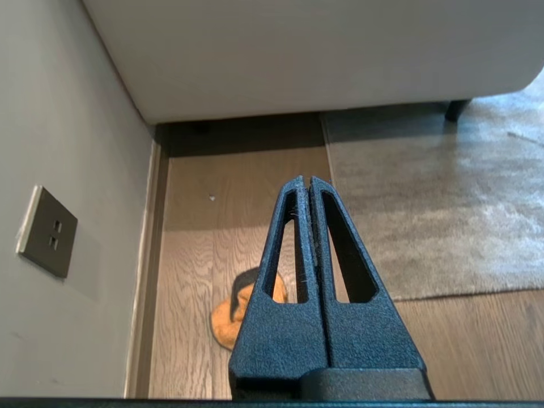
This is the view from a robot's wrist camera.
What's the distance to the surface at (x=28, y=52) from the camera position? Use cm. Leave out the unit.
42
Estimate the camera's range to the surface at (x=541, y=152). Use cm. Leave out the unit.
89
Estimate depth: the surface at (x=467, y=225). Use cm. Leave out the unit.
80
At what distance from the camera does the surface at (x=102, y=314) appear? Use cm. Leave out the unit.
56
